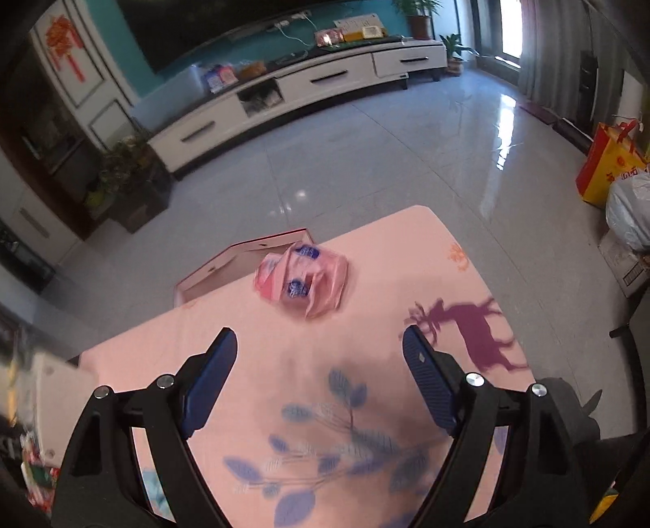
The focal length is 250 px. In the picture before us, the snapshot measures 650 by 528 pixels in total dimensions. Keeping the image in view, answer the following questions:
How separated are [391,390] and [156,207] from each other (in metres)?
1.568

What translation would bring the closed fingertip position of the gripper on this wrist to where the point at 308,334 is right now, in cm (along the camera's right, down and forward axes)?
(-1.4, 2.9, 9.9)

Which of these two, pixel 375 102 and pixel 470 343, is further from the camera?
pixel 375 102

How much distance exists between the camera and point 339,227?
2.741ft

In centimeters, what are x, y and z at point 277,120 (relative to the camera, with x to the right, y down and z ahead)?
(-27.6, -88.9, 136.1)

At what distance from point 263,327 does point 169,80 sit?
1.536m

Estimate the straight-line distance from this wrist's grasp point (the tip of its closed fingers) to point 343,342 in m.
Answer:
0.094

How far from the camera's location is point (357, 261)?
0.837 feet

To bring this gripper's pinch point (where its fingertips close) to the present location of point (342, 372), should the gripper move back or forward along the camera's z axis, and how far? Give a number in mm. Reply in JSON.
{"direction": "forward", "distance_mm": 72}

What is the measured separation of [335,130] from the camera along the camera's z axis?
1.200 m

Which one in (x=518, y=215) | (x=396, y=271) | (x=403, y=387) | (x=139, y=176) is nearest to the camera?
(x=403, y=387)

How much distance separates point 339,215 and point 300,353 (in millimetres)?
695

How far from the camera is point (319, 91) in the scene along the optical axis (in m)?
1.252

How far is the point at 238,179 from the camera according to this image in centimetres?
118.5

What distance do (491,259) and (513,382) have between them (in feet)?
1.952

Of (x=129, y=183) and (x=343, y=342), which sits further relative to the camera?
(x=129, y=183)

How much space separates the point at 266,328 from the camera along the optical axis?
242 millimetres

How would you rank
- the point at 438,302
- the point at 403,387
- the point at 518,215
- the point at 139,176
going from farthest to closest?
the point at 139,176 > the point at 518,215 > the point at 438,302 > the point at 403,387

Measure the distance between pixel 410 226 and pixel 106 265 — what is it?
6.075ft

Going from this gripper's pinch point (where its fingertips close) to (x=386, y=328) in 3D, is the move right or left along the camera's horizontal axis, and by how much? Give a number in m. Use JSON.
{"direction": "right", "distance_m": 0.056}

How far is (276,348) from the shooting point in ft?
0.748

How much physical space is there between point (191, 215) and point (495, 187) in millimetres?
1394

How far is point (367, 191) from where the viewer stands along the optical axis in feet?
2.928

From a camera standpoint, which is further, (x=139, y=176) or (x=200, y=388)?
(x=139, y=176)

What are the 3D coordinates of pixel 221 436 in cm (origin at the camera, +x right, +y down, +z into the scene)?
(-10.0, 17.1, 19.0)

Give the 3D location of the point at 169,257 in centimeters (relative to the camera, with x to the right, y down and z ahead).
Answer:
(-71.9, -3.0, 102.7)

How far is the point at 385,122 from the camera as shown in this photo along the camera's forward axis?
3.714ft
